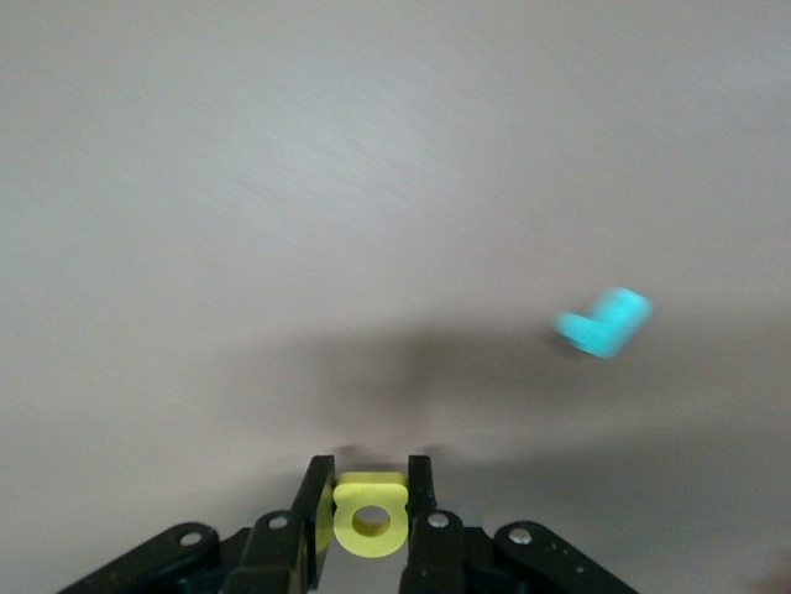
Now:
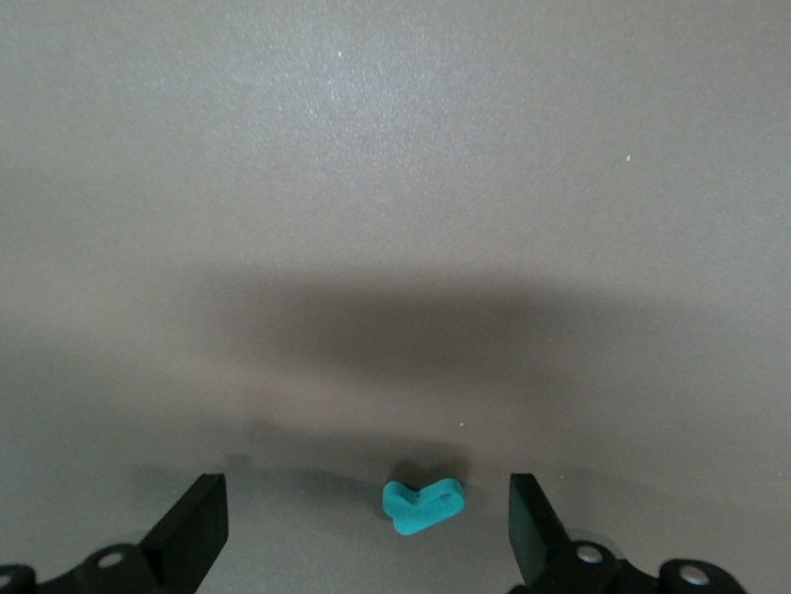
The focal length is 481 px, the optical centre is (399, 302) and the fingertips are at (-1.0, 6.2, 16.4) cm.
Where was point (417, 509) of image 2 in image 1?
[602, 323]
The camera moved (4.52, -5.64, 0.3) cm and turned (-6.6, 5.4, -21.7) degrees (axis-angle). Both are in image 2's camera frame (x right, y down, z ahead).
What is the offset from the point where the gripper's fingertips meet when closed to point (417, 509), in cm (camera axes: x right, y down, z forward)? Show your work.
Match in image 1: (602, 323)
Lens distortion: small
Corrected for the turn = (602, 323) rotated by (6.6, -5.4, 21.7) degrees = (539, 332)
Parallax in y = 332 - 509 = -177 px
Pixels from centre = 332 - 302 = 30 px
Depth = (focal length * move down - pixels from centre * move ahead) / parallax = (481 * (-5.64) - 30 * 0.3) / (-177) = (-2712.84 - 9) / (-177) = -2721.84 / (-177) = 15.4 cm
Right of the camera = (x - centre x) * depth / focal length = (417 - 399) * 15.4 / 481 = 0.6 cm
Down from the camera = (y - centre y) * depth / focal length = (509 - 302) * 15.4 / 481 = 6.6 cm
Offset = (right, down, depth) - fingertips = (0.6, 6.6, 15.4) - (-1.0, 6.2, 16.4) = (1.6, 0.4, -1.0) cm
Between the fingers? yes
